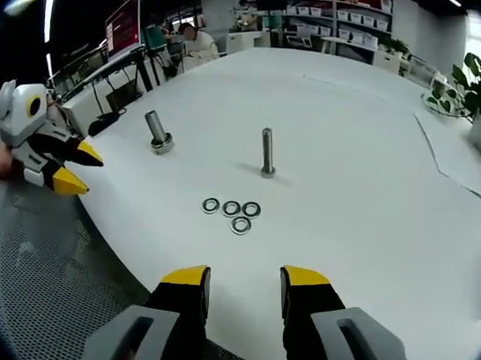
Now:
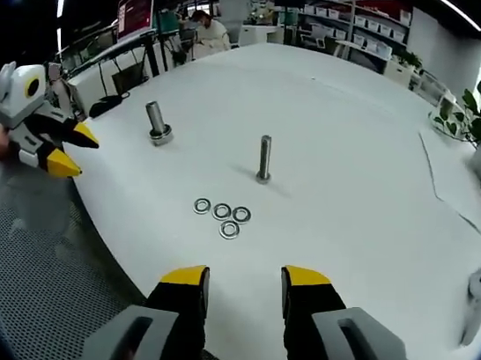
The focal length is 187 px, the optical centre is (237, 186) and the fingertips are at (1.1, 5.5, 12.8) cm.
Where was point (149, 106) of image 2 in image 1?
[148, 116]
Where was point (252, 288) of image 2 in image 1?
[255, 286]
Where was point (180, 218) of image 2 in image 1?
[187, 221]
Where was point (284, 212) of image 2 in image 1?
[292, 203]
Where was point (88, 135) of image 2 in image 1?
[91, 154]
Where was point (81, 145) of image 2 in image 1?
[85, 164]
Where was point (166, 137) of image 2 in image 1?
[167, 145]
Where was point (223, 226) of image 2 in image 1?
[234, 223]
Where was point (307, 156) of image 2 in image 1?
[308, 147]
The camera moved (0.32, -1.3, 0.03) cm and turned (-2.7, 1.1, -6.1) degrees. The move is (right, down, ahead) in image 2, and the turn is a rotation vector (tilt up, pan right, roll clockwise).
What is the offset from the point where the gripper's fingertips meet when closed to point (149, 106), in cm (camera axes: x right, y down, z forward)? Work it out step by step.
Match in image 1: (148, 116)
Lens distortion: large, but it mostly cancels out here
Without the rotation = (148, 116) rotated by (2.7, -1.1, 6.1) degrees = (150, 95)
Disparity in y = 95 - 106 = -11 px
Pixels from centre = 95 - 186 = -91 px
Depth = (focal length × move down - pixels from centre × move ahead) / disparity = (187 × (-1.3) - (-91) × 0.03) / (-11) = (-243.1 - (-2.73)) / (-11) = -240.37 / (-11) = 21.9 cm
Right of the camera ≈ -12.2 cm
Down from the camera ≈ -10.9 cm
From the fingertips = (right, down, depth) - fingertips = (-12.2, -10.9, 21.9) - (1.1, 5.5, 12.8) = (-13.3, -16.4, 9.1) cm
Would the fingertips close on that exact spot? no
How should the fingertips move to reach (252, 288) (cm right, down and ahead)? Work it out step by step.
Match in image 1: (255, 286)
Lens distortion: too large to triangulate
Depth ≈ 14.4 cm
Right of the camera ≈ 1.3 cm
Down from the camera ≈ 8.9 cm
From the fingertips = (right, down, depth) - fingertips = (1.3, 8.9, 14.4) - (1.1, 5.5, 12.8) = (0.2, 3.4, 1.6) cm
Would the fingertips close on that exact spot? no
